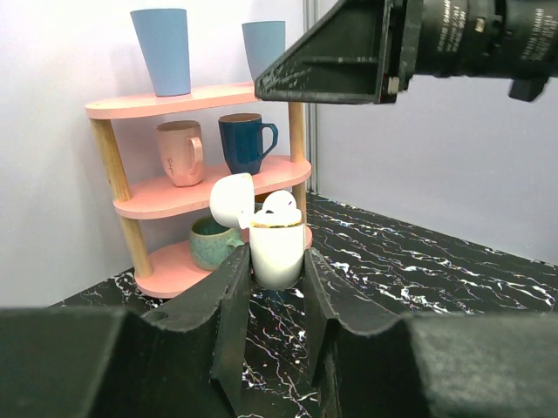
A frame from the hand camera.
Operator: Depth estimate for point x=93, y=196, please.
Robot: 0.655 metres, roughly.
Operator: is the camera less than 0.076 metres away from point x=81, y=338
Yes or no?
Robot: Yes
